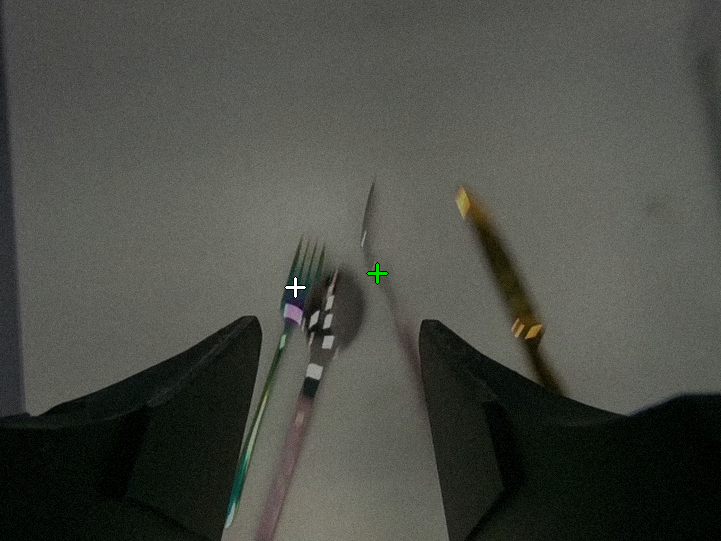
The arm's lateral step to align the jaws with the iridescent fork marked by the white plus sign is 1.6 in to the left.
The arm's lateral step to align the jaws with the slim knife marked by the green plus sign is 0.9 in to the right.
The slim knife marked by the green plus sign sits 13.2 in from the camera.
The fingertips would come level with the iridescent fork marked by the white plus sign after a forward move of 5.0 in.
